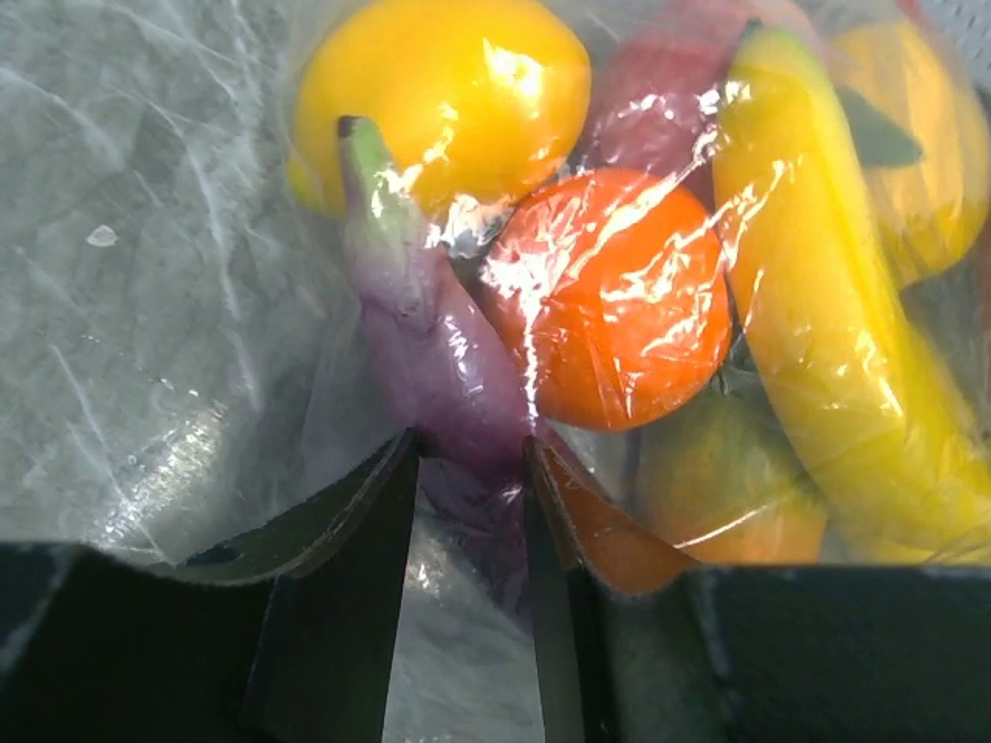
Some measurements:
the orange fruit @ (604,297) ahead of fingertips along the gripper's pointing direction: 2.9 cm.
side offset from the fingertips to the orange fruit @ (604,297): Right 3.3 cm.
